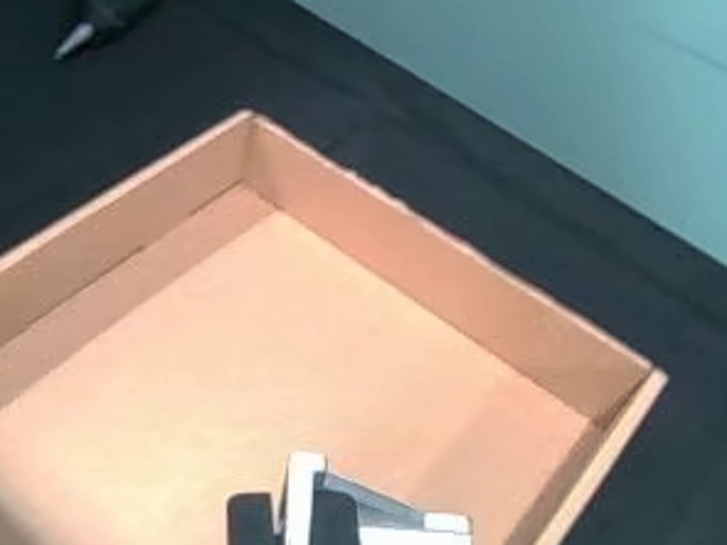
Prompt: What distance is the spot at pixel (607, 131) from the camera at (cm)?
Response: about 81.7 cm

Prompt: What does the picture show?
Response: It shows a view down into an empty-looking brown box on a black surface, with a pale blue-green area at the upper right, a dark object with a pale pointed tip at the upper left, and black and white gripper parts at the bottom.

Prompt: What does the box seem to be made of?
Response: It seems to be made of cardboard.

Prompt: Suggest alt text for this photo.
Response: An open, shallow brown box on a dark surface, with part of a gripper at the bottom edge.

